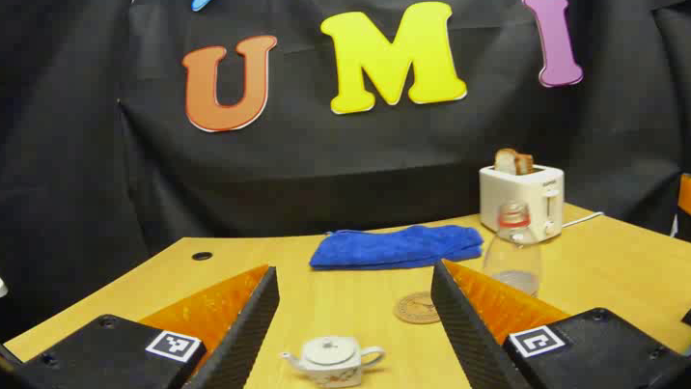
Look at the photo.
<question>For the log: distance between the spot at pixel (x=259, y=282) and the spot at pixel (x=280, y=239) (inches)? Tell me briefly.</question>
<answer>Best guess: 25 inches.</answer>
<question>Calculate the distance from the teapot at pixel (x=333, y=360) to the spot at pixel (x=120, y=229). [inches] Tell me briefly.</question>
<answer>~32 inches</answer>
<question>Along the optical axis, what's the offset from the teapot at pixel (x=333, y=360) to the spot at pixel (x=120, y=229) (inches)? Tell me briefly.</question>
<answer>The spot at pixel (x=120, y=229) is farther by 19 inches.</answer>
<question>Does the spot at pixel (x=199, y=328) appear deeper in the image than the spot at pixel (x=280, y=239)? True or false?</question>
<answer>False.</answer>
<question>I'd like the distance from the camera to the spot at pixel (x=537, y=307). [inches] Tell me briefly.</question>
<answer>The camera is 4 inches from the spot at pixel (x=537, y=307).</answer>
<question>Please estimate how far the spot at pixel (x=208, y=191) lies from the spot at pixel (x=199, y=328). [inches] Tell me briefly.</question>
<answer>The distance is about 29 inches.</answer>
